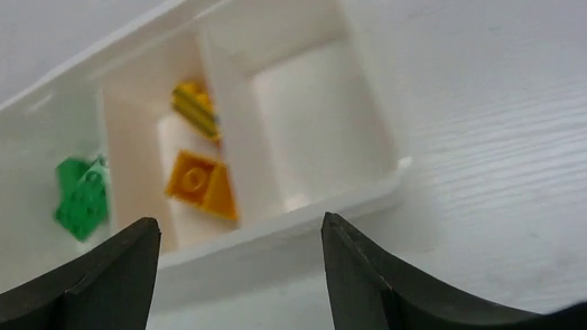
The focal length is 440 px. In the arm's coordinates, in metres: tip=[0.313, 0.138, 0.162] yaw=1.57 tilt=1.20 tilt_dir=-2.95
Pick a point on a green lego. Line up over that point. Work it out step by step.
Green lego: at (82, 209)
Going straight down, the gripper lands at: (353, 255)
Error right in the picture ≈ -0.192 m
Error up in the picture ≈ 0.041 m
Picture right, in the arm's axes = (cos(yaw), sin(yaw)) = (cos(1.57), sin(1.57)) = (0.001, 1.000)
Picture up, in the arm's axes = (-sin(yaw), cos(yaw)) = (-1.000, 0.001)
Move = error right · picture right + error up · picture up = -0.192 · (0.001, 1.000) + 0.041 · (-1.000, 0.001) = (-0.041, -0.192) m
Target = tip + move = (0.313, 0.138) + (-0.041, -0.192) = (0.272, -0.054) m
Length of the move = √((-0.041)² + (-0.192)²) = 0.196 m
Already lined up (within 0.02 m)? 0.196 ≥ 0.02, so no
